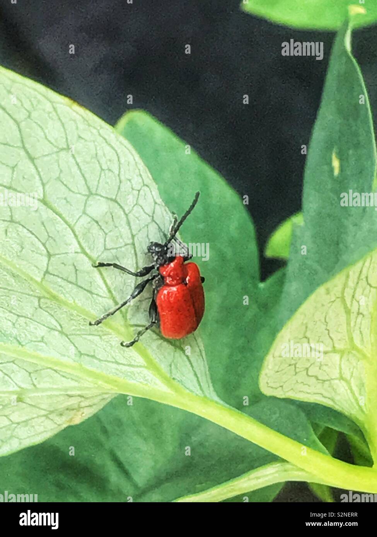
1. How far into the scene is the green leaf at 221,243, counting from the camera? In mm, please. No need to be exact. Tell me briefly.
61 millimeters from the camera.
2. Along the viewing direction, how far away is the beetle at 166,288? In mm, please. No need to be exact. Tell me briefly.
Around 57 millimeters.
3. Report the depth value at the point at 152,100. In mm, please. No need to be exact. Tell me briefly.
Approximately 62 millimeters.
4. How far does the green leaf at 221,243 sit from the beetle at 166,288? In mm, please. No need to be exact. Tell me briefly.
About 7 millimeters apart.
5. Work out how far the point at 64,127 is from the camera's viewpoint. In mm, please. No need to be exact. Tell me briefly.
Depth: 51 millimeters.
